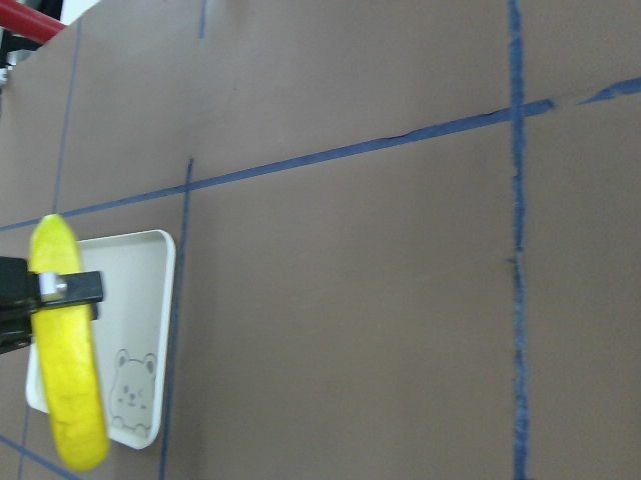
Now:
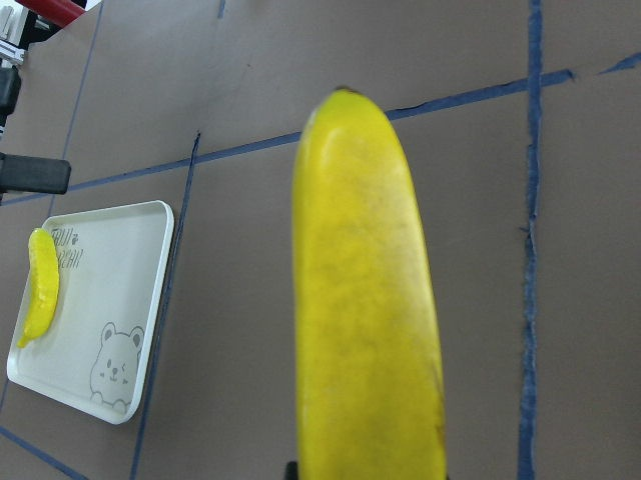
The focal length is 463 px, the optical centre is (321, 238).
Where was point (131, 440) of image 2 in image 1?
[154, 462]
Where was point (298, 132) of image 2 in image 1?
[290, 160]
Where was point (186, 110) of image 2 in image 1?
[176, 135]
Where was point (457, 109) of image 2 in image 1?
[442, 139]
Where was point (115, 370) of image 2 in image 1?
[133, 395]
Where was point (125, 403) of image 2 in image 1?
[146, 427]
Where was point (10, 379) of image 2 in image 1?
[30, 404]
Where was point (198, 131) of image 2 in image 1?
[190, 157]
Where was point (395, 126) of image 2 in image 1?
[383, 155]
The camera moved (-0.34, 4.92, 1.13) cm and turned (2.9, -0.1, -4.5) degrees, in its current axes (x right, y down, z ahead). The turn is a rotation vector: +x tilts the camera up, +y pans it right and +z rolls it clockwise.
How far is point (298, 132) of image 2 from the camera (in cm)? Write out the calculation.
In image 1: (290, 160)
Lens distortion: small
Corrected for the turn = (290, 160) rotated by (-2.9, 0.1, 4.5) degrees = (296, 182)
Disparity in y = 182 - 132 = 50 px
Pixels from centre = 182 - 238 = -56 px
Depth = (focal length × move down - pixels from centre × move ahead) / disparity = (463 × 4.92 - (-56) × 1.13) / 50 = (2277.96 - (-63.28)) / 50 = 2341.24 / 50 = 46.8 cm
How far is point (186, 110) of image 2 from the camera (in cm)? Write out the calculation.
In image 1: (176, 135)
Lens distortion: small
Corrected for the turn = (176, 135) rotated by (-2.9, 0.1, 4.5) degrees = (186, 149)
Disparity in y = 149 - 110 = 39 px
Pixels from centre = 149 - 238 = -89 px
Depth = (focal length × move down - pixels from centre × move ahead) / disparity = (463 × 4.92 - (-89) × 1.13) / 39 = (2277.96 - (-100.57)) / 39 = 2378.53 / 39 = 61.0 cm
